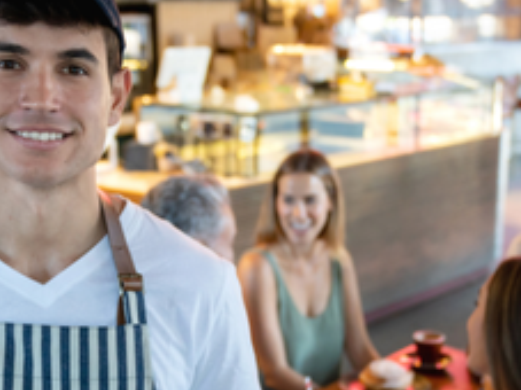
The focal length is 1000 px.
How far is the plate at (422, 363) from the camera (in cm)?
327.2
